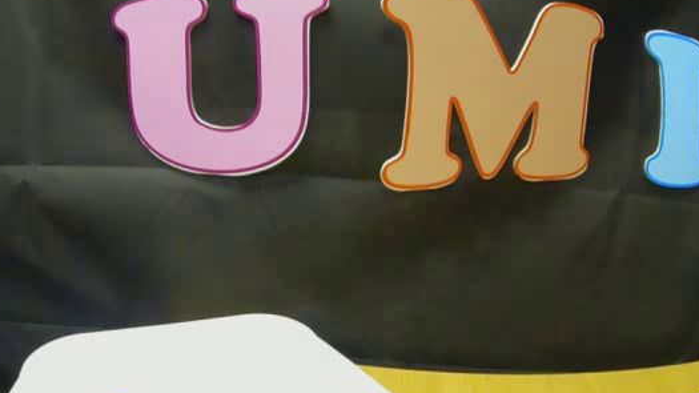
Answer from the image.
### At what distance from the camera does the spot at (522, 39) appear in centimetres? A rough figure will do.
50 centimeters

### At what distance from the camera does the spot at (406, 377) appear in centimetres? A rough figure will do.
58 centimeters

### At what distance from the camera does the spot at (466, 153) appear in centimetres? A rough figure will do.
55 centimeters

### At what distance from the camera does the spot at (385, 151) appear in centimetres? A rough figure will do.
55 centimeters

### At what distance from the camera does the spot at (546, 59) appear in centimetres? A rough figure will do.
50 centimeters

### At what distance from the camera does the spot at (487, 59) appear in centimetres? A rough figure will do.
50 centimeters

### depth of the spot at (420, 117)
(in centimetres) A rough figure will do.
53 centimeters

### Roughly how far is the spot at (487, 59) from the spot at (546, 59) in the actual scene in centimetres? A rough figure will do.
9 centimeters

